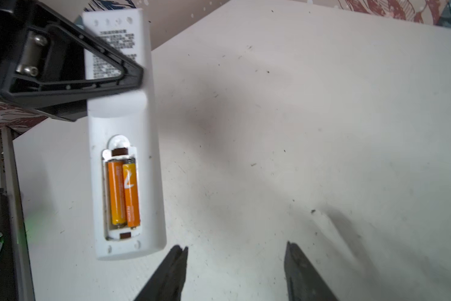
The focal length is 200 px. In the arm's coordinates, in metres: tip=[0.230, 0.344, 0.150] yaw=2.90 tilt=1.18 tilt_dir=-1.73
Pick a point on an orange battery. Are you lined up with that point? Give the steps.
Orange battery: pixel (130, 169)
Going straight down, the gripper lands at: (261, 289)
Gap right in the picture ≈ -0.077 m
Gap up in the picture ≈ 0.058 m
Picture right, in the arm's axes = (cos(yaw), sin(yaw)) = (cos(2.90), sin(2.90)) = (-0.971, 0.239)
Picture up, in the arm's axes = (-sin(yaw), cos(yaw)) = (-0.239, -0.971)
Move = gap right * picture right + gap up * picture up = -0.077 * (-0.971, 0.239) + 0.058 * (-0.239, -0.971) = (0.061, -0.075) m
Target = tip + move = (0.230, 0.344) + (0.061, -0.075) = (0.291, 0.269) m
Length of the move = sqrt(0.061^2 + (-0.075)^2) = 0.097 m
Lined up (within 0.02 m)? 0.097 >= 0.02, so no
